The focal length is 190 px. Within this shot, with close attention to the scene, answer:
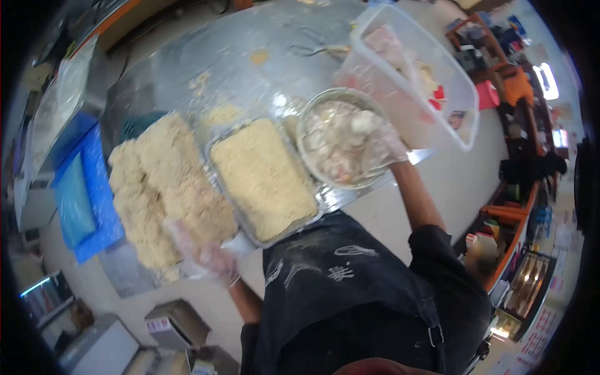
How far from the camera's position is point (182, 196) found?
0.366 metres

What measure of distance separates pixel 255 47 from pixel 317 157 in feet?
1.375

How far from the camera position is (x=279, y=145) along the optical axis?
0.478 meters

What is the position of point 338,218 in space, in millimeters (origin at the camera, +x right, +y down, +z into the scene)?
(106, 81, 472)

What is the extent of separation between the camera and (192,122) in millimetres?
480

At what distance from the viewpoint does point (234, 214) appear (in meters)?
0.447

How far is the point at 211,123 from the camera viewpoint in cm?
48.7

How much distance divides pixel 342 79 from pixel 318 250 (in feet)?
1.464

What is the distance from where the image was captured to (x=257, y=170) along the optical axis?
1.582 feet

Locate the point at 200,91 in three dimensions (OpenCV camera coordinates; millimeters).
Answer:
(-284, -284, 477)

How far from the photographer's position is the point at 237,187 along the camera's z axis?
18.74 inches

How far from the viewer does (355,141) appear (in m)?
0.382

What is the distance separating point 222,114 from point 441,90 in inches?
27.23

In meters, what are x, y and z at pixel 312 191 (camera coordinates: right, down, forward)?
(0.042, 0.013, 0.489)

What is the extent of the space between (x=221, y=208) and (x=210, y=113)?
0.276m

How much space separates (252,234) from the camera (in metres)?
0.484

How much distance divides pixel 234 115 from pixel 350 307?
52.3 cm

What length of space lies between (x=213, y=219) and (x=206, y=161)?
15.3 cm
